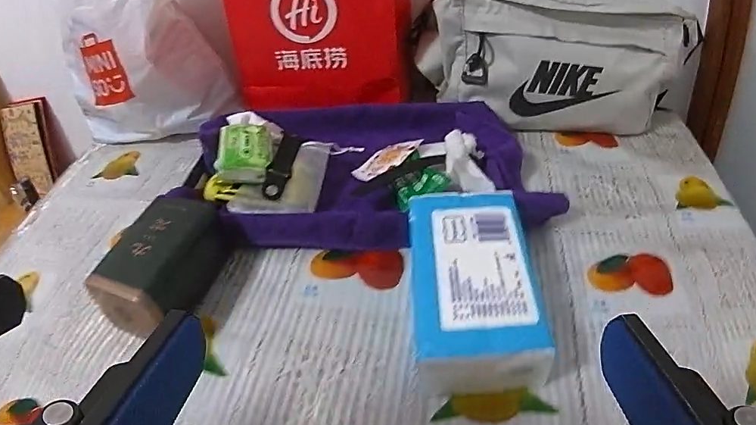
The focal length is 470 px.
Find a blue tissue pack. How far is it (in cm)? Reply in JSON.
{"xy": [484, 337], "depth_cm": 28.0}
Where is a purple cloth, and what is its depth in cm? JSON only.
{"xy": [350, 221], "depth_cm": 41.3}
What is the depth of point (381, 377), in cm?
32.2
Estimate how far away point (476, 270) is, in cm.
32.5
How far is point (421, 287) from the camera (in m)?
0.317
